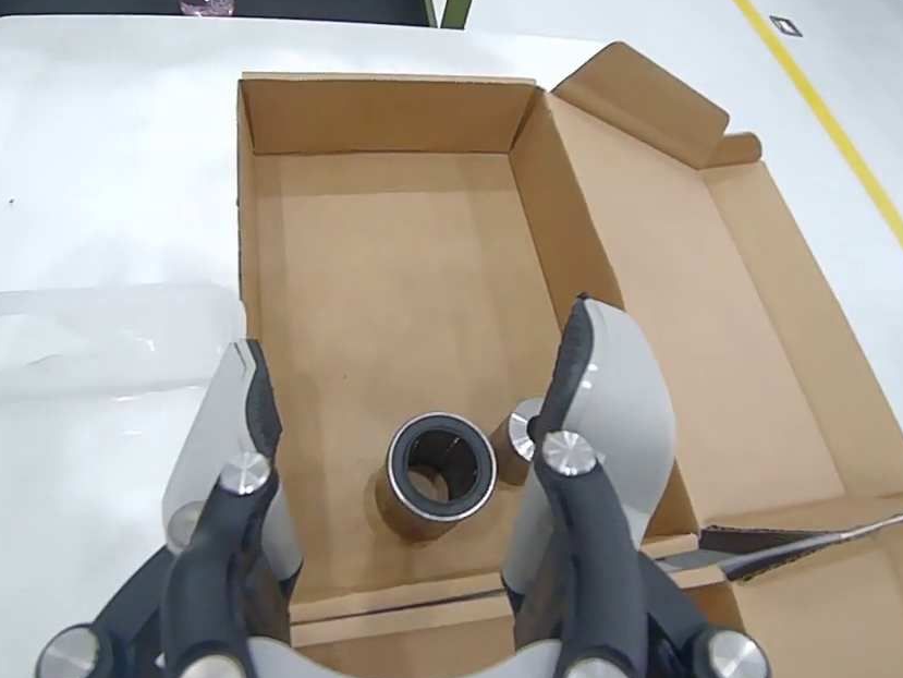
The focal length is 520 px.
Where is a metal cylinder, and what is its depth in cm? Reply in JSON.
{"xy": [434, 477], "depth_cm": 29.1}
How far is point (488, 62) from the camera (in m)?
0.47
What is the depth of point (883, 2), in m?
2.23
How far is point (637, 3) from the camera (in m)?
1.77
